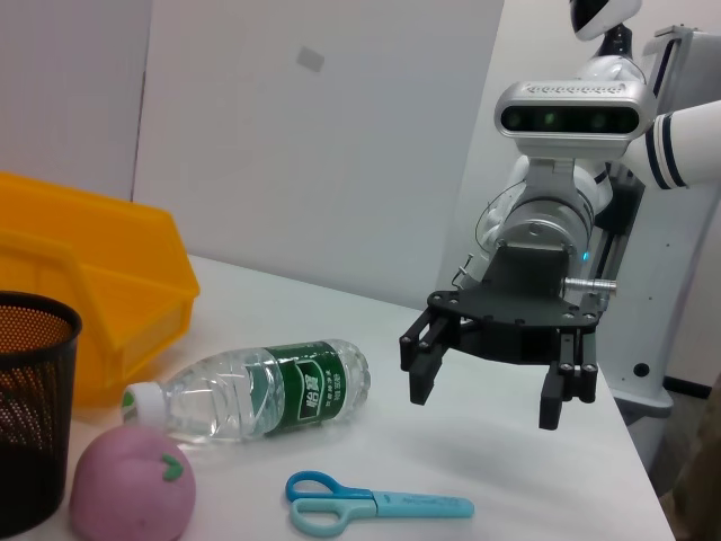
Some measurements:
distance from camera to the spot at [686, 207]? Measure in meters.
Close to 1.86 m.

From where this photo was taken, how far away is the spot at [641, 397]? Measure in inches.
79 in or so.

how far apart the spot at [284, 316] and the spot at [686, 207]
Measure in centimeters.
Roughly 151 cm.

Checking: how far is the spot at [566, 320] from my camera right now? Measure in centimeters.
The depth is 41 cm.

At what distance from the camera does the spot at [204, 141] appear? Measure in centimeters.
I'd estimate 84 cm.

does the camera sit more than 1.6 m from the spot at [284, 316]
no

